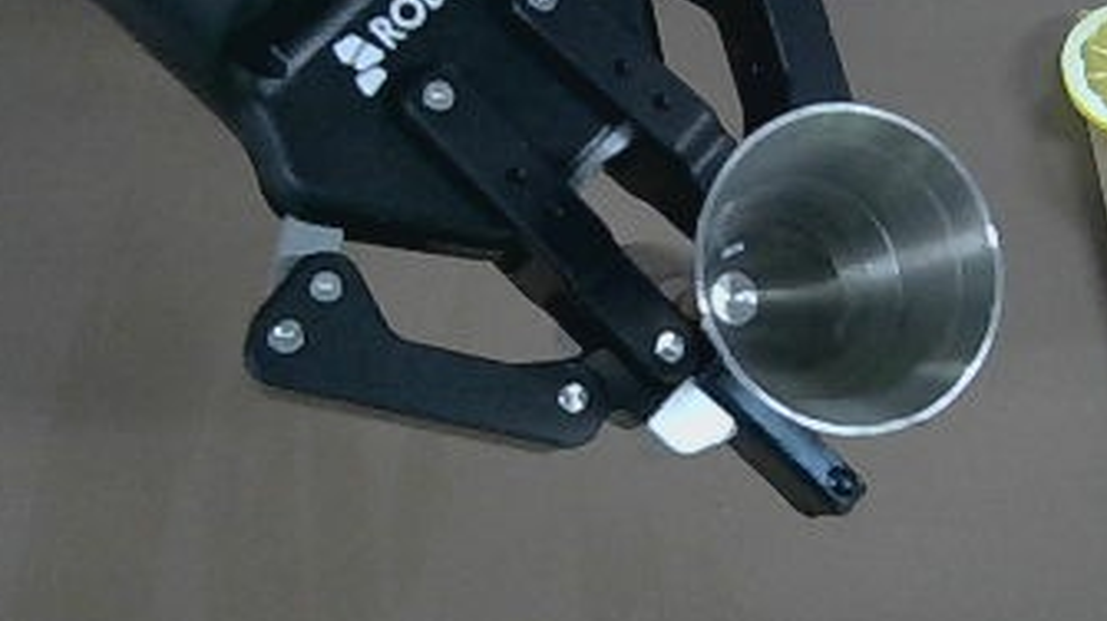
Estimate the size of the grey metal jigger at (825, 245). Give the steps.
Real size ≈ 4.9 cm
Opposite edges: (734, 154), (965, 385)
Apparent size = √((965 - 734)² + (385 - 154)²) = 327 px
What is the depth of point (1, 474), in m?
0.497
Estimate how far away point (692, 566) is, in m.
0.503
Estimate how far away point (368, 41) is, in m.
0.262
